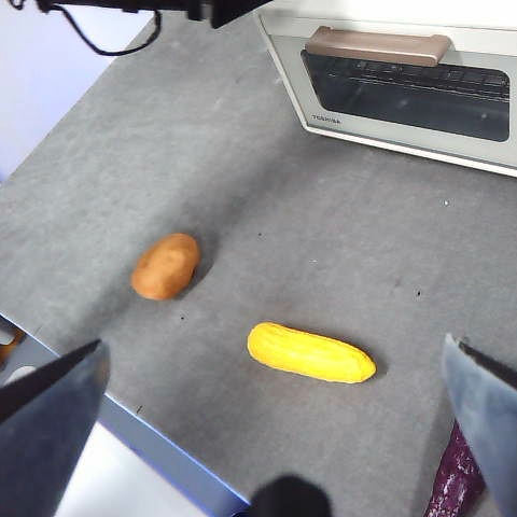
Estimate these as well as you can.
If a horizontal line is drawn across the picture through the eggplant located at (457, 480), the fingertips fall above it.
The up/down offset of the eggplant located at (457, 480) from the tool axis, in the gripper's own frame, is 22.7 centimetres down.
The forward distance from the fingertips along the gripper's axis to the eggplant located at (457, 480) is 17.4 centimetres.
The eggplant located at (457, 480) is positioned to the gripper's right.
